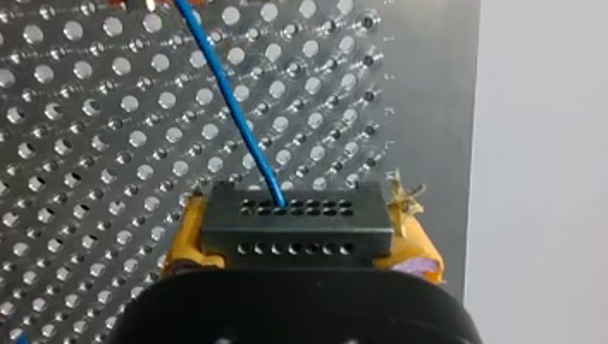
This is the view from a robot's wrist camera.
**I need the actual distance from the perforated metal table at column 35, row 186 to the surface at column 600, row 313, not the on-screen one. Answer in millimeters. Number only.**
1337

**Let me know the depth of the perforated metal table at column 35, row 186. Answer in millimeters. Number only.**
324

**Guess how far the surface at column 269, row 54 is from the lens. Answer in millimeters. Number only.**
307

**The surface at column 600, row 313 is it farther from camera than the surface at column 417, row 157? True or false?**
True.

**How far apart are the surface at column 467, row 64 and the surface at column 37, row 54 in real space, point to point? Answer in millimeters. Number only.**
252

**Depth to the surface at column 467, row 64, please. Answer in millimeters. Number only.**
322

**Please tell me the depth of the surface at column 179, row 178 as seen from the camera. Answer in millimeters. Number only.**
328

**Give the depth of the surface at column 37, row 54 relative to the camera. Answer in millimeters. Number only.**
295

